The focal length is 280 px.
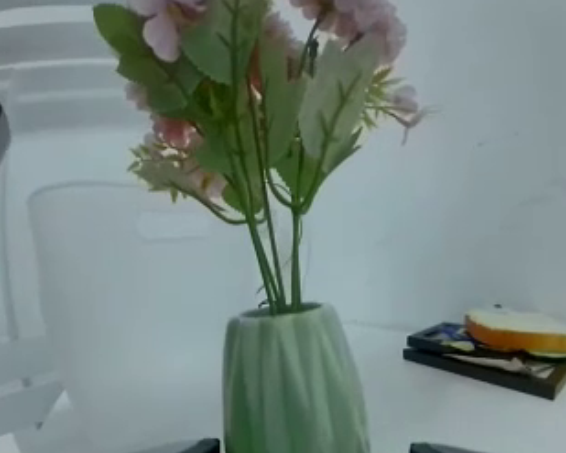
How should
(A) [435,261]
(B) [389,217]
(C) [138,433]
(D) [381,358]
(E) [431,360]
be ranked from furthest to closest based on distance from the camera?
(B) [389,217] > (A) [435,261] > (D) [381,358] > (E) [431,360] > (C) [138,433]

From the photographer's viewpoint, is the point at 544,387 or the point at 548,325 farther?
the point at 548,325

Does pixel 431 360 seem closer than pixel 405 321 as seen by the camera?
Yes

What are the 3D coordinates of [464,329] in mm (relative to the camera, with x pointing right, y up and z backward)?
(262, -133, -329)

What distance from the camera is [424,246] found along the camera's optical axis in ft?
1.575

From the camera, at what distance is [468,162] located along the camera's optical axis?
41.2 cm

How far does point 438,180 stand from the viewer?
1.502ft

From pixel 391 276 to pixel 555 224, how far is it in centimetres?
31.7

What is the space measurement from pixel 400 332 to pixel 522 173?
13.79 inches

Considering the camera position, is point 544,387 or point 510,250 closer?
point 544,387

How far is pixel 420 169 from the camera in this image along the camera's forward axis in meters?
0.489

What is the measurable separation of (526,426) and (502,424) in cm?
2.1

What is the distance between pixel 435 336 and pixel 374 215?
305mm

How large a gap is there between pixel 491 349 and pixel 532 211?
21.4cm

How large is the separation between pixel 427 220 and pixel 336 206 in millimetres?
245

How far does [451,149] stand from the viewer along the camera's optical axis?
43.7cm

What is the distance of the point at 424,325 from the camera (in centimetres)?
47.1

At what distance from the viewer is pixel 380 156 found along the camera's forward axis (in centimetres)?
56.9

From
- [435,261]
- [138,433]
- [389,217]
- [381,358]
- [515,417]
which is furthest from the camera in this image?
[389,217]

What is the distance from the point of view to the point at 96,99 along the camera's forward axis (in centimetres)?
108.7

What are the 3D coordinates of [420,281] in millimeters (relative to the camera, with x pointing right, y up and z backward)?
(261, -94, -482)

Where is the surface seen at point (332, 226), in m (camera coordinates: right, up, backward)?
(0.121, 0.002, -0.687)

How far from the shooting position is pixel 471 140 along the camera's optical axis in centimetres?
40.5
